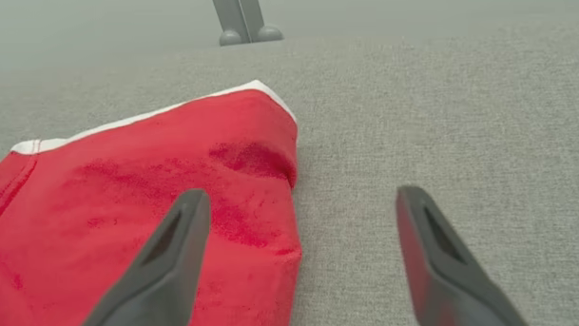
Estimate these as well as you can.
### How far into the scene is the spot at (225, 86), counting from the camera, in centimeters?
Approximately 37.6cm.

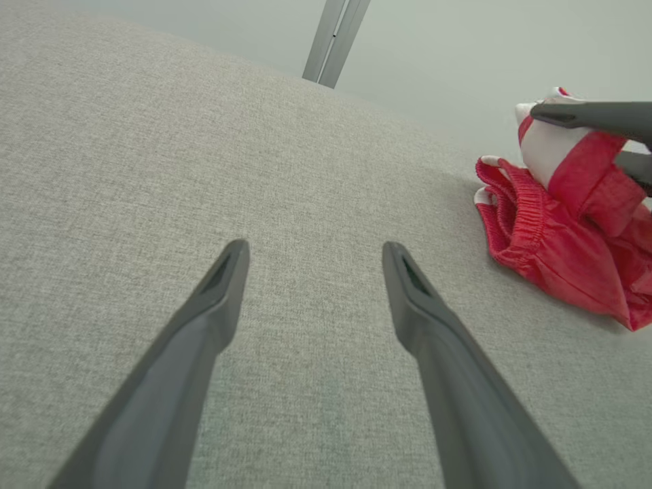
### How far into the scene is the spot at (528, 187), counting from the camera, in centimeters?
Approximately 24.3cm.

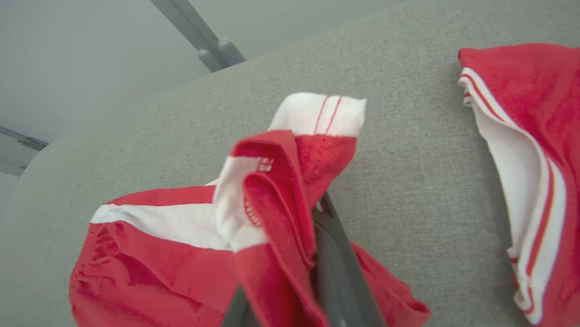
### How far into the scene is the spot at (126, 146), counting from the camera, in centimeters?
Approximately 33.3cm.

